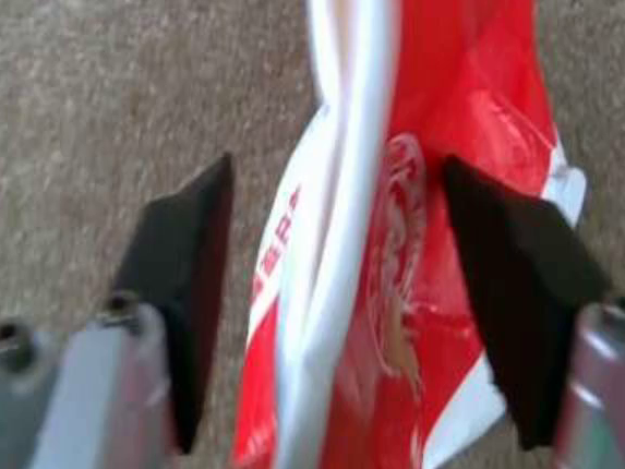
Input: More than 6 centimetres between the camera and point (156, 132)? Format: JSON
Output: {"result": true}
Input: Tell me the distance from the camera to point (265, 116). [cm] Format: JSON
Output: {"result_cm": 14.9}
Input: What distance is point (290, 129) from the camera at? [cm] Format: JSON
Output: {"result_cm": 14.8}
Input: How far does the camera sit from point (46, 207)? [cm] Format: JSON
Output: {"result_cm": 15.6}
Input: How far away from the viewer does point (158, 94) sit? [cm] Format: JSON
Output: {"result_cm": 15.5}
Input: What's the distance to point (38, 250) from the camera position? [cm] Format: JSON
Output: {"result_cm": 15.4}
Input: how far is it point (46, 207) to point (265, 116)
[cm] Format: JSON
Output: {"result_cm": 7.0}
